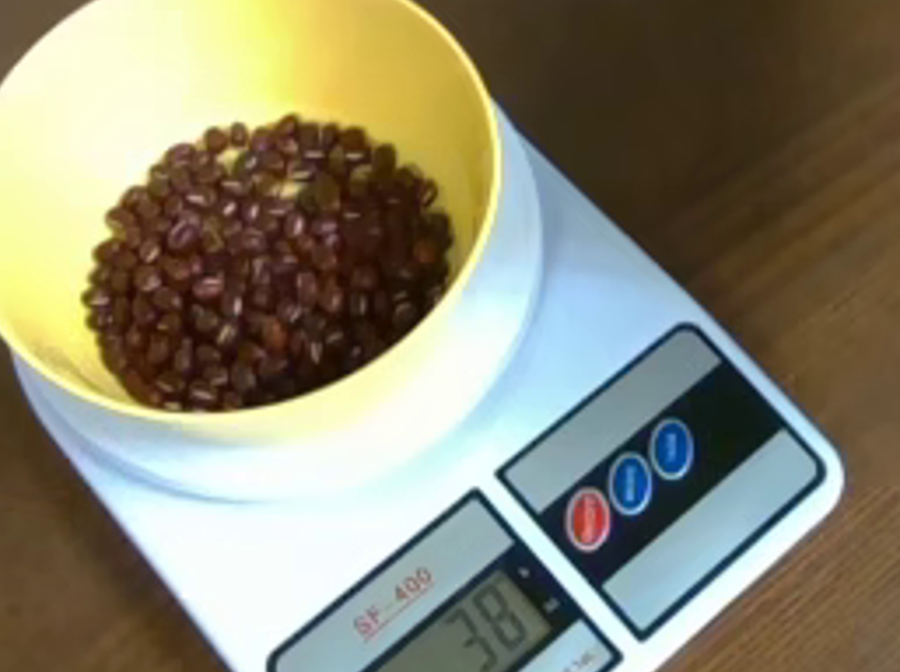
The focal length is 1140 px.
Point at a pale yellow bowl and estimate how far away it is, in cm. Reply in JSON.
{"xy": [232, 40], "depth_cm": 28.7}
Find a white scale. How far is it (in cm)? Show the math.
Pixel: (442, 607)
Opposite edges: (203, 636), (656, 266)
Span in pixels = sqrt((656 - 203)^2 + (636 - 266)^2) = 585 px
True span: about 15.2 cm
Depth = focal length * true span / span in pixels = 1140 * 15.2 / 585 = 29.6 cm
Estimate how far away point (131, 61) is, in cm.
28.0
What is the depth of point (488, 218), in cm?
24.8
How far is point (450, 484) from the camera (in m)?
0.29
